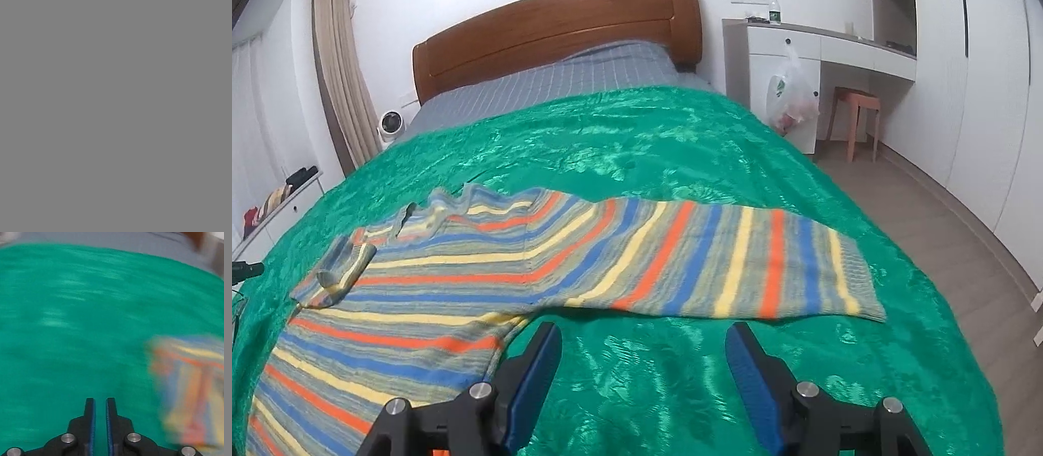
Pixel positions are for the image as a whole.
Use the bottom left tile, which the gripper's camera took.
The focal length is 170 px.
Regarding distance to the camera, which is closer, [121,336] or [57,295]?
[121,336]

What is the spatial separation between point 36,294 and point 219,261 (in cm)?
187.1

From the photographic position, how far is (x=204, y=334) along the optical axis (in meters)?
0.34

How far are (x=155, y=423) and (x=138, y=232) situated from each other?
54.88 inches

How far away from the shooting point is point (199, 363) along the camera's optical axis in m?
0.26

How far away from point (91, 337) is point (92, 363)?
0.05m

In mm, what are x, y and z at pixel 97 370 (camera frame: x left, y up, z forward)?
(19, -34, 223)

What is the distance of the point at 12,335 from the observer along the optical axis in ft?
0.81

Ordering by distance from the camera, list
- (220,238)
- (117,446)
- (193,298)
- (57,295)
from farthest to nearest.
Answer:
1. (220,238)
2. (193,298)
3. (57,295)
4. (117,446)

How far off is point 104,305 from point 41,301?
13.0 centimetres

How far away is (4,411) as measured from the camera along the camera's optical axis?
15.7 cm

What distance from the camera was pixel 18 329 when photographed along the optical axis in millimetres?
256

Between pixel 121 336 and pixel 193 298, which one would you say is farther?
pixel 193 298

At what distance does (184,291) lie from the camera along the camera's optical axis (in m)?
0.50

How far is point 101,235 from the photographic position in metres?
1.03

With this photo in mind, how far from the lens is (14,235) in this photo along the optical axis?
4.498 ft

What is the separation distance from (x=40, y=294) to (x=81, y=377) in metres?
0.24

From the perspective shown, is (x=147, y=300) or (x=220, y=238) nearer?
(x=147, y=300)

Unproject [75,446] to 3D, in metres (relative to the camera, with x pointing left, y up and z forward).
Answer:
(0.017, -0.049, 0.071)

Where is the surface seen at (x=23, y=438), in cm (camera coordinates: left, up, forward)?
(8.9, -9.5, 14.0)

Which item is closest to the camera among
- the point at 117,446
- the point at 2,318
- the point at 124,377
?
the point at 117,446

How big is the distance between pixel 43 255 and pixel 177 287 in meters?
0.53

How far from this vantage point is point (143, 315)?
13.46 inches
